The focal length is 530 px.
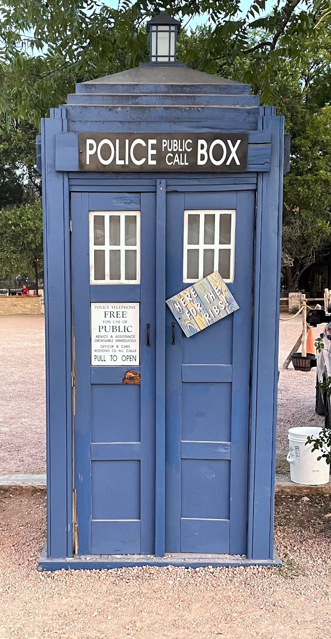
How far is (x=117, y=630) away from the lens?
2746mm

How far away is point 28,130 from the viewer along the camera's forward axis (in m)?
24.2

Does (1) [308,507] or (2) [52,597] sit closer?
(2) [52,597]

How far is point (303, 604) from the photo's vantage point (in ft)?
9.81

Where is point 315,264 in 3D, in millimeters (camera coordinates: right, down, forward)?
(10464, -3819, 37281)

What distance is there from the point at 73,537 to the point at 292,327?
17.6 m

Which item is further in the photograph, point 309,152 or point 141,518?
point 309,152

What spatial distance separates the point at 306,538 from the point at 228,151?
2.71m

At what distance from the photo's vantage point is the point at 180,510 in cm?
335

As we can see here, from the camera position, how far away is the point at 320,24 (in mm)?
5887

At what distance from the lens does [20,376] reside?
35.7ft

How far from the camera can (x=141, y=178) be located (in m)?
3.17

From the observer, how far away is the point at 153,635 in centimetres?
271

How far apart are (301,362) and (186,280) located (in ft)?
27.2

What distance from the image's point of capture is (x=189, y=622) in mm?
2814

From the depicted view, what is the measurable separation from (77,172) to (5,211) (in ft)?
73.1

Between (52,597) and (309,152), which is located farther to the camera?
(309,152)

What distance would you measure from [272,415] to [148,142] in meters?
1.78

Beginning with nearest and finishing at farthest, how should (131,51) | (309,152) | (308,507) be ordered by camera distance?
(308,507)
(131,51)
(309,152)

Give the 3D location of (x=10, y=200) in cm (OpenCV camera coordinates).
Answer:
(-798, -617, 2759)

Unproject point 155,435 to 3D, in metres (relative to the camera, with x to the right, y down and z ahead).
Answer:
(-0.06, 0.71, 3.28)

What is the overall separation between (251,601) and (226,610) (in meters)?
0.17

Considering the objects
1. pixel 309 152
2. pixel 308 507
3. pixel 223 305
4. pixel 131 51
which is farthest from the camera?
pixel 309 152
